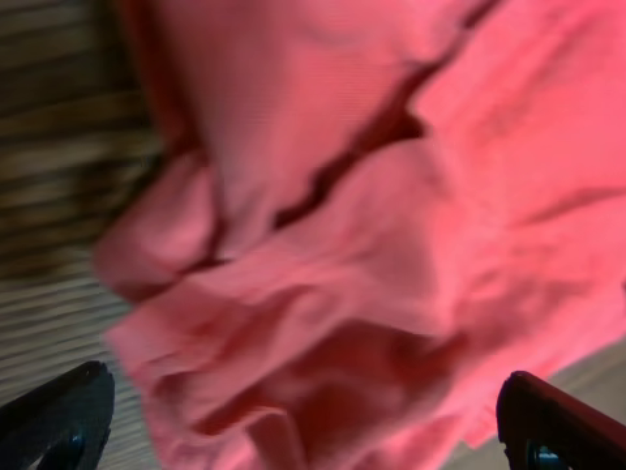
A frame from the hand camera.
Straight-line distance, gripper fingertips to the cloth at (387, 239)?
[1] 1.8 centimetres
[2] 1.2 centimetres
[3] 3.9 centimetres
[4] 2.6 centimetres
[3] 3.9 centimetres
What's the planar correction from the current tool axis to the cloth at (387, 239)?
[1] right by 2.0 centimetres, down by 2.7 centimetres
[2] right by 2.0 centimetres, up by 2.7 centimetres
[2] right by 2.0 centimetres, up by 2.7 centimetres
